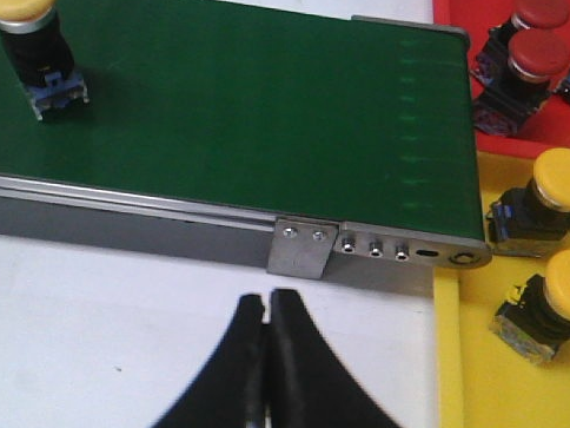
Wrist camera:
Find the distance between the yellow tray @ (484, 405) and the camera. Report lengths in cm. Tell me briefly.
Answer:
From the viewpoint of this photo, the yellow tray @ (484, 405) is 33.1 cm away.
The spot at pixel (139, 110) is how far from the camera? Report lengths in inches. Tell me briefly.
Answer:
The spot at pixel (139, 110) has a depth from the camera of 12.5 in.
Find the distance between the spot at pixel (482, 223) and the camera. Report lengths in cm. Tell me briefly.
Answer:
Relative to the camera, the spot at pixel (482, 223) sits at a depth of 30.9 cm.
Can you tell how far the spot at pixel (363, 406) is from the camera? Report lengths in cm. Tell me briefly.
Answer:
The range from the camera to the spot at pixel (363, 406) is 7.6 cm.
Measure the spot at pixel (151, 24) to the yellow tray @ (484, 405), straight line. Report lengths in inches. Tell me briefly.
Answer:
Going straight from the spot at pixel (151, 24) to the yellow tray @ (484, 405) covers 11.5 in.
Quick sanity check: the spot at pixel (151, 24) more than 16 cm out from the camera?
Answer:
Yep.
